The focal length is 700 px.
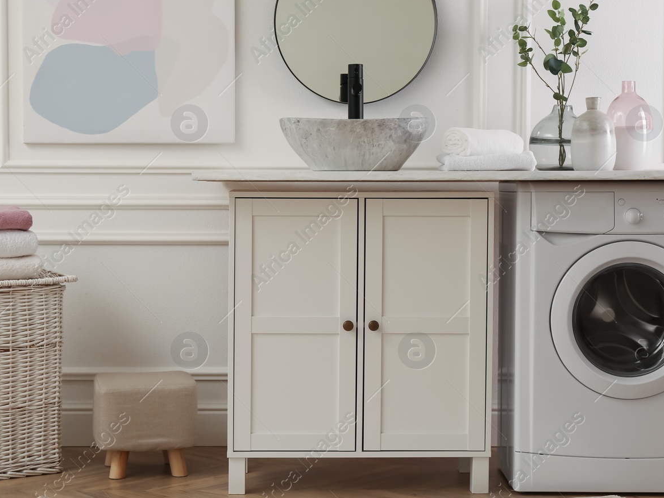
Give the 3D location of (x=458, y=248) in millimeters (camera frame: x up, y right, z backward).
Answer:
(1, 352, -1958)

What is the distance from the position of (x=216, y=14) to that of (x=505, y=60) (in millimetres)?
1013

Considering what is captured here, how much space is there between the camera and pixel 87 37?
2.31m

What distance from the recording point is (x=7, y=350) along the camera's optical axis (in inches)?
79.1

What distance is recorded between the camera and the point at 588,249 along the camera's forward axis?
1951 millimetres

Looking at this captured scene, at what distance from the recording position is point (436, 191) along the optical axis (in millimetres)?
1966

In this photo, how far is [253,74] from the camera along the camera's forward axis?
239 cm

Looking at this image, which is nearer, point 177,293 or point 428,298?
point 428,298

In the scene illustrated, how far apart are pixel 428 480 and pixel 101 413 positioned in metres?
1.00

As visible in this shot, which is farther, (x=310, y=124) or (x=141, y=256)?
(x=141, y=256)

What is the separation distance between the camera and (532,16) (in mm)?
2426

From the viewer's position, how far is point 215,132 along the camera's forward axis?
7.78ft

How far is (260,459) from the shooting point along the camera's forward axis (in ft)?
7.45

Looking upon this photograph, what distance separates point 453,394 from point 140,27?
1.57m

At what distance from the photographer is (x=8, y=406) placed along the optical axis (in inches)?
79.7

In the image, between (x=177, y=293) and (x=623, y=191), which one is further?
(x=177, y=293)

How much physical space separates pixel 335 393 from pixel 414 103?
3.52 feet

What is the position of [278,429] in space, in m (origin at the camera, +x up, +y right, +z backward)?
(-0.50, -0.15, -1.94)

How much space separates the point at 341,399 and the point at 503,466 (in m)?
0.57

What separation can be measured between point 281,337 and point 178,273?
641 mm

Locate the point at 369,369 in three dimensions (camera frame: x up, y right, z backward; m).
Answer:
(-0.34, 0.10, -1.95)
